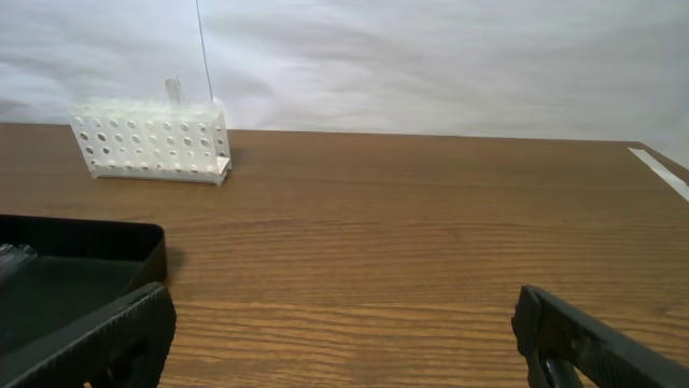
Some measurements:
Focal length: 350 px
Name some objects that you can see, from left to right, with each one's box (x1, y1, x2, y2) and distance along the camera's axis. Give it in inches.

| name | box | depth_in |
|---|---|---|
| black plastic bin | [0, 214, 167, 358] | 13.0 |
| white test tube rack | [71, 100, 231, 185] | 17.4 |

